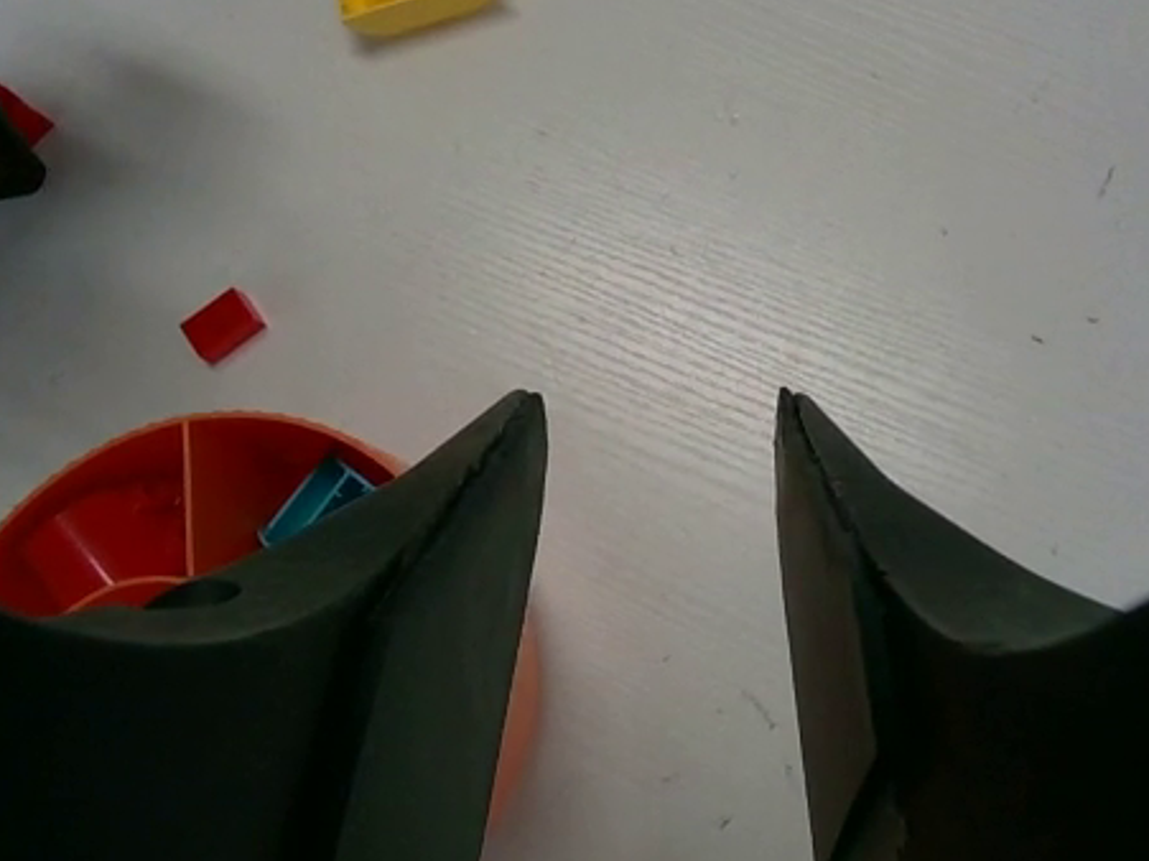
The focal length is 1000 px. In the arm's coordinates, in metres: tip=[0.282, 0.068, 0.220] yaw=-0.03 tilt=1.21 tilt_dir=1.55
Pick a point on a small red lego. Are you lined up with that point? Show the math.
Small red lego: at (228, 322)
Going straight down, the gripper lands at: (701, 543)
Error right in the image ~ -0.172 m
Error up in the image ~ 0.077 m
Image right, in the arm's axes = (cos(yaw), sin(yaw)) = (cos(-0.03), sin(-0.03)) = (1.000, -0.030)
Image up, in the arm's axes = (-sin(yaw), cos(yaw)) = (0.030, 1.000)
Move = error right * image right + error up * image up = -0.172 * (1.000, -0.030) + 0.077 * (0.030, 1.000) = (-0.170, 0.082) m
New position = tip + move = (0.282, 0.068) + (-0.170, 0.082) = (0.112, 0.150) m
Length of the move = sqrt((-0.170)**2 + 0.082**2) = 0.189 m
Lined up (within 0.02 m)? 0.189 >= 0.02, so no
